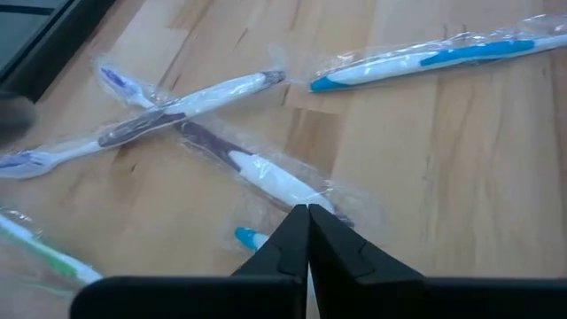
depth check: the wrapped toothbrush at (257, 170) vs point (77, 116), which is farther point (77, 116)
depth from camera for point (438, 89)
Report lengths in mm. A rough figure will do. 156
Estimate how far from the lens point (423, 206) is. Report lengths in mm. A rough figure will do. 131
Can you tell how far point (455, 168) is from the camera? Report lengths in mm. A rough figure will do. 136
